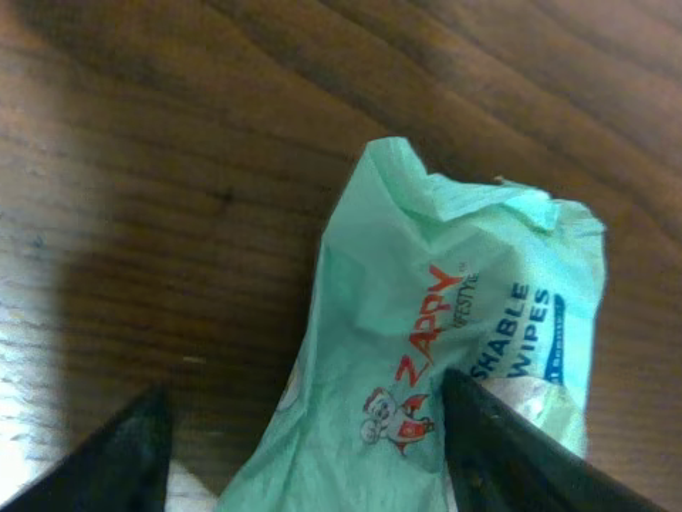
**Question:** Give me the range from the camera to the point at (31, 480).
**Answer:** 3.4 inches

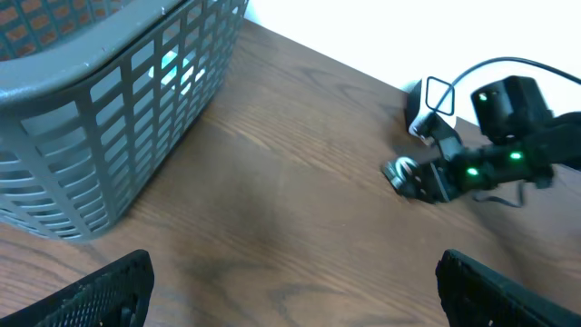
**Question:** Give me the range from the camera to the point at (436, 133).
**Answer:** 17.8 inches

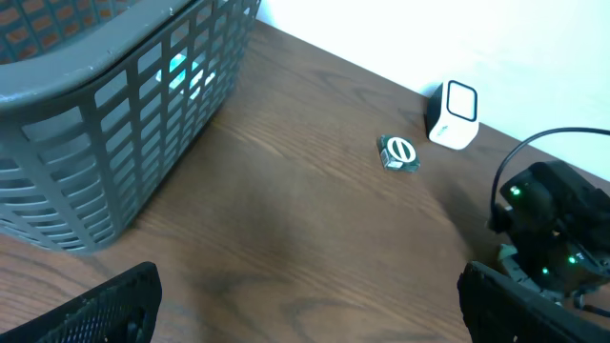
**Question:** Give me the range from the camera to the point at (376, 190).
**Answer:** 20.3 inches

